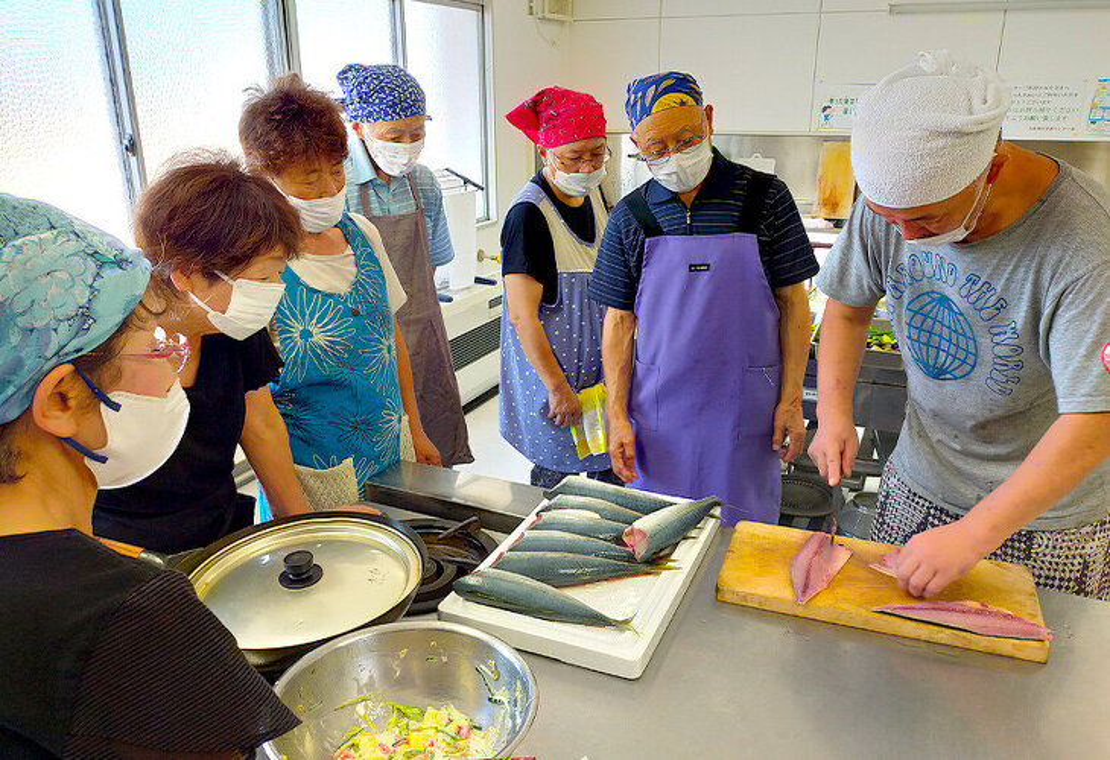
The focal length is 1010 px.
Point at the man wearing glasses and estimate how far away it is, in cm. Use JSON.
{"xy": [703, 312], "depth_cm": 218.1}
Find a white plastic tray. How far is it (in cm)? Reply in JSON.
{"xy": [607, 601], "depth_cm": 143.0}
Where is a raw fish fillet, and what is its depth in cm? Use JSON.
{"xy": [970, 619], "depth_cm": 137.5}
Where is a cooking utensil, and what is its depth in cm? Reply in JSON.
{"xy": [301, 581], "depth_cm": 138.6}
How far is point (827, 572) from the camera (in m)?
1.494
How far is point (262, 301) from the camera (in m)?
1.631
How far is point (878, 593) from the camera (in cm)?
146.1
